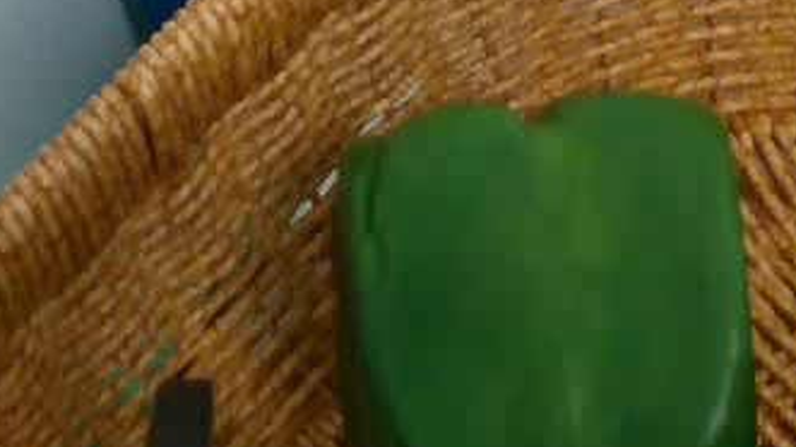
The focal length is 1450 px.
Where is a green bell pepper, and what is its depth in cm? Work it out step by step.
Location: (547, 364)
Opposite edges: (339, 371), (754, 347)
Size in pixels = √((754 − 339)² + (371 − 347)²) = 416 px
Actual size ≈ 6.1 cm
Depth = focal length × actual size ÷ size in pixels = 1450 × 6.1 ÷ 416 = 21.3 cm
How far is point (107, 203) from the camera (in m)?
0.225
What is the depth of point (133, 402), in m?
0.249
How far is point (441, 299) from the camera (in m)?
0.210
